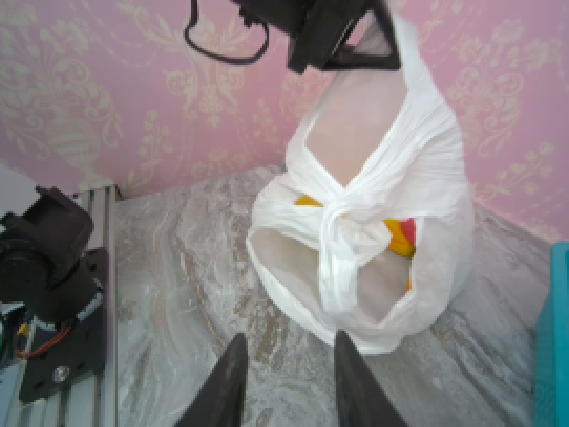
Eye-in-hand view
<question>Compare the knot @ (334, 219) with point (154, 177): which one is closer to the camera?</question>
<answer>the knot @ (334, 219)</answer>
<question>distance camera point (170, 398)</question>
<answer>254 millimetres</answer>
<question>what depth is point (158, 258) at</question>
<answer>397 millimetres</answer>
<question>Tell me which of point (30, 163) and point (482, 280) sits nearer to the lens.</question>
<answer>point (482, 280)</answer>
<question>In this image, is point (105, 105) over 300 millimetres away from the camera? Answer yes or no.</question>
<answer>yes</answer>
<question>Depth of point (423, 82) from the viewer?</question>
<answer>186 millimetres</answer>
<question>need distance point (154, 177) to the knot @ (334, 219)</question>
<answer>552 millimetres</answer>
